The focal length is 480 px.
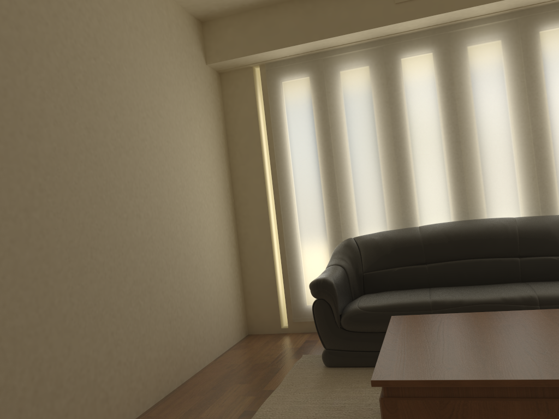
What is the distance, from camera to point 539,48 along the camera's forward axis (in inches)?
155

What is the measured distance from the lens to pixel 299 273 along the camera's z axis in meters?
4.57

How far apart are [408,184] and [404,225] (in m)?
0.36

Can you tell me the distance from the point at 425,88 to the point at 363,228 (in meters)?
1.34

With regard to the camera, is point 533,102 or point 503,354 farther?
point 533,102

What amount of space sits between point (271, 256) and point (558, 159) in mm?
2607

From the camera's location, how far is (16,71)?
235cm

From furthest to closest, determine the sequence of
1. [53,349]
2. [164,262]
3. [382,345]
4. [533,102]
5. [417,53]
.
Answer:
1. [417,53]
2. [533,102]
3. [164,262]
4. [53,349]
5. [382,345]

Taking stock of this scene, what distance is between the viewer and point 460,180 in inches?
163

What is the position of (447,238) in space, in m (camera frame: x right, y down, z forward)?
(1.32, 0.23, 3.80)

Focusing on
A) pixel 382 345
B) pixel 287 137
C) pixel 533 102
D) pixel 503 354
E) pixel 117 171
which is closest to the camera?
pixel 503 354

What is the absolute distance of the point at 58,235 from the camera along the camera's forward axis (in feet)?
8.19

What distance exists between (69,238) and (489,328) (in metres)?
2.18

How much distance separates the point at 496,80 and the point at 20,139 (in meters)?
3.58

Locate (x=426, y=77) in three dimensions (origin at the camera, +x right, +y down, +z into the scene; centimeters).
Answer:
(127, -114, 420)

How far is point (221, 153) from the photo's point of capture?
4.63 metres

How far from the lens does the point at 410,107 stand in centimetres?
425

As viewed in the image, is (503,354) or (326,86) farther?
(326,86)

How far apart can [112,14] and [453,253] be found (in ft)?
9.82

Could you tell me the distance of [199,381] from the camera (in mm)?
3497

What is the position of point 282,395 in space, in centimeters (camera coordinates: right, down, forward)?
(2, 117, 304)

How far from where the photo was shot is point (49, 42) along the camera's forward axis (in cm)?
259

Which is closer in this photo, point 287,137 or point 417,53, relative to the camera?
point 417,53
